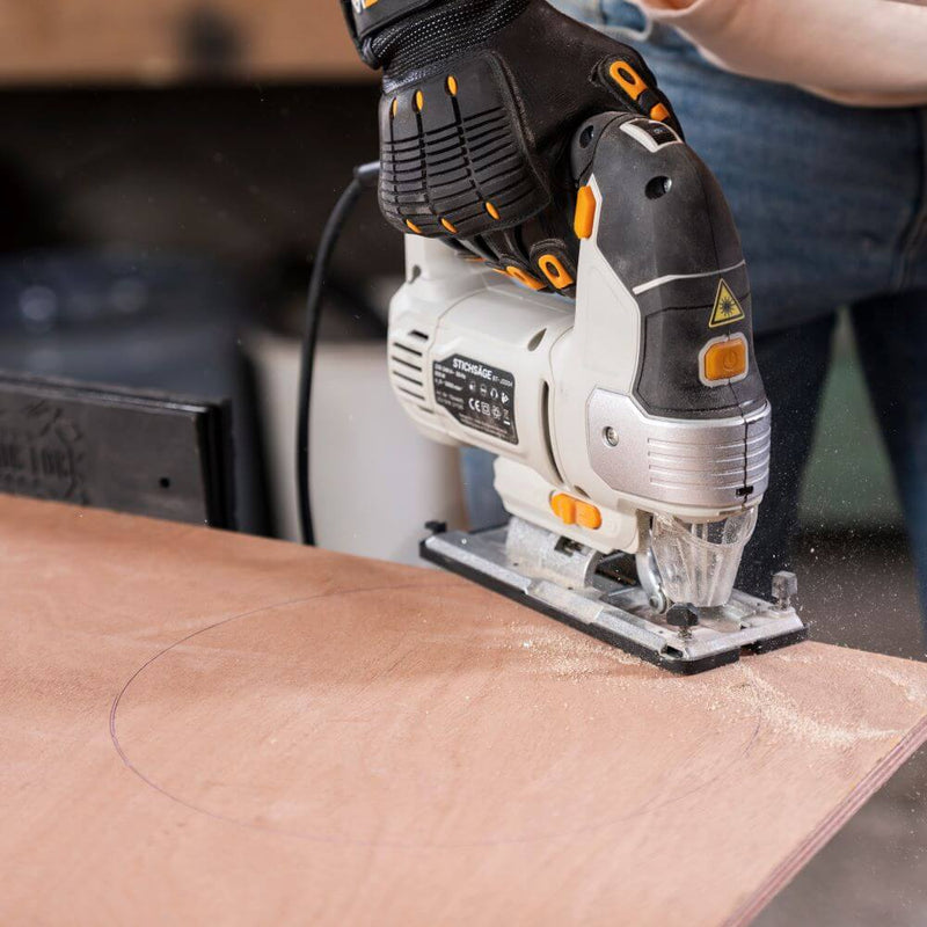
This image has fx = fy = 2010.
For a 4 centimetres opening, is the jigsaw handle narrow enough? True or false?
false
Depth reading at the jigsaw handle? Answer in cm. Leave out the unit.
68.6
